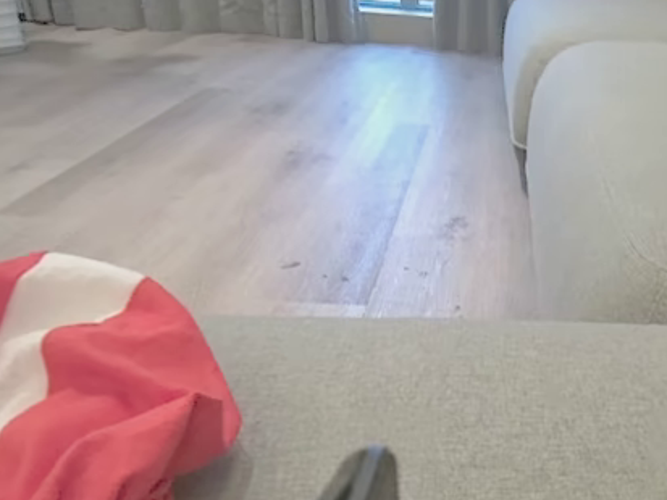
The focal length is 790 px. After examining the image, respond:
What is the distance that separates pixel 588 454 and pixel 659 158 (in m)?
0.544

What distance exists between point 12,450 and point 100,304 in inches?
2.92

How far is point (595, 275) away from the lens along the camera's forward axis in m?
0.637

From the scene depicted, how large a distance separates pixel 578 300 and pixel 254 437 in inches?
17.18

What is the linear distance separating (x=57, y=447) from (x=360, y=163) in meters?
1.784

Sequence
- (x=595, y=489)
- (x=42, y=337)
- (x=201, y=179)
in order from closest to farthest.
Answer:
(x=595, y=489) < (x=42, y=337) < (x=201, y=179)

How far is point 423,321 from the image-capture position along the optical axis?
1.290ft

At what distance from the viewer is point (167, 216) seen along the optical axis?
1662 millimetres

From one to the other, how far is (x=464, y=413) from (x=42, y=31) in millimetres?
3690

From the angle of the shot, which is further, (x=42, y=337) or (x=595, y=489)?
(x=42, y=337)

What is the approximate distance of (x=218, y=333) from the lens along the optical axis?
1.266 ft

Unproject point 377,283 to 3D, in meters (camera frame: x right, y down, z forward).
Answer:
(0.073, 0.054, 1.353)

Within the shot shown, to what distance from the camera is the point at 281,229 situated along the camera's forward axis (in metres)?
1.591

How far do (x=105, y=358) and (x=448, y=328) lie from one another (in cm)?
16.5

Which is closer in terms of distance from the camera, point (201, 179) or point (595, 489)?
point (595, 489)

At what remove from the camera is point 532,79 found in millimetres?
1747

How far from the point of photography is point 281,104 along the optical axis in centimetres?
256.9

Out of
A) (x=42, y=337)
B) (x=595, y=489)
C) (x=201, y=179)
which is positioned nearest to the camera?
(x=595, y=489)

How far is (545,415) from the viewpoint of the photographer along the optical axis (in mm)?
291

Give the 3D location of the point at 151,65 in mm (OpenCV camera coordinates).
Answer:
(-578, -599, 3053)

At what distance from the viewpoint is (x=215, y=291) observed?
134.5 centimetres

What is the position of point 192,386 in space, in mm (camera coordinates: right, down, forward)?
(-47, 47, 286)
